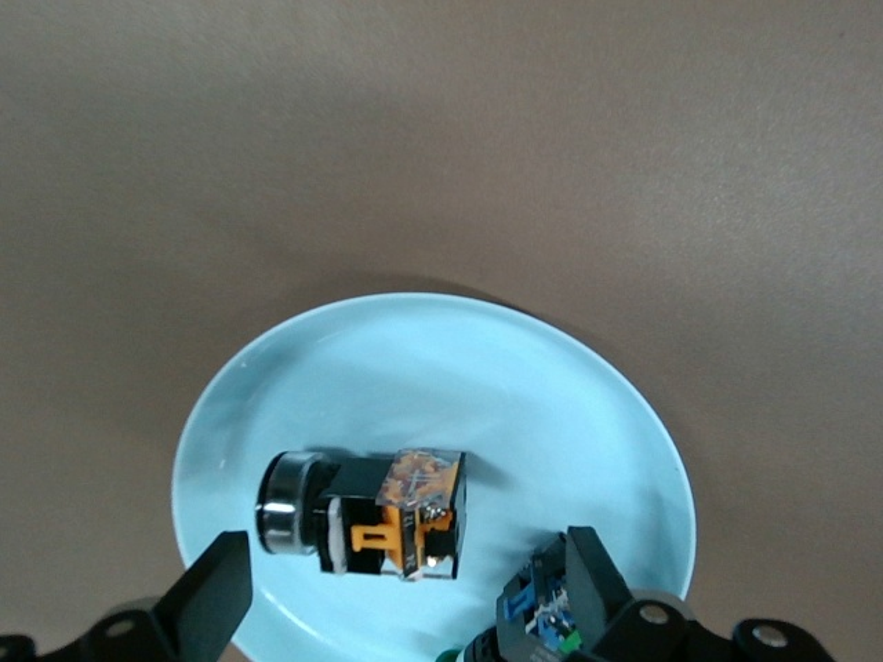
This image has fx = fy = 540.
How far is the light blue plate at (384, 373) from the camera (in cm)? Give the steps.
Actual size ~ 17.4 cm
Edges: (177, 533), (653, 413)
Size in pixels = sqrt((653 - 177)**2 + (533 - 413)**2) = 491 px
Distance from the camera = focal length * actual size / size in pixels = 540 * 17.4 / 491 = 19.1 cm
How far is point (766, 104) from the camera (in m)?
0.15
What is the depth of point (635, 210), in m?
0.17
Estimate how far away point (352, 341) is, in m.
0.18
